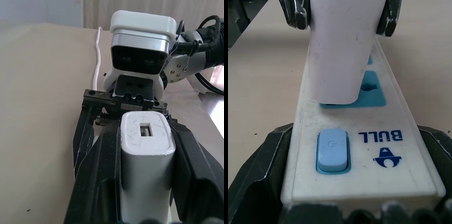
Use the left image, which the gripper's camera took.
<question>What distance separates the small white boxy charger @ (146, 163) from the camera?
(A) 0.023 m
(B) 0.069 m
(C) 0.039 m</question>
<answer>B</answer>
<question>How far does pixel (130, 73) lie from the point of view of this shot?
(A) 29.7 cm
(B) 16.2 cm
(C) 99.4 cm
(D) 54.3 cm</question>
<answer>B</answer>
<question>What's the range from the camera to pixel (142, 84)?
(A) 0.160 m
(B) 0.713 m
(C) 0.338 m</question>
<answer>A</answer>
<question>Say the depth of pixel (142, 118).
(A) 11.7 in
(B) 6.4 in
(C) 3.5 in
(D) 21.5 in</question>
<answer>C</answer>
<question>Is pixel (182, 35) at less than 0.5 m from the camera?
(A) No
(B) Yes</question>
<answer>B</answer>
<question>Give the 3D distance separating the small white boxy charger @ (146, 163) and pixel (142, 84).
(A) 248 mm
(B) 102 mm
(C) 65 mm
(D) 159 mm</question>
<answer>B</answer>
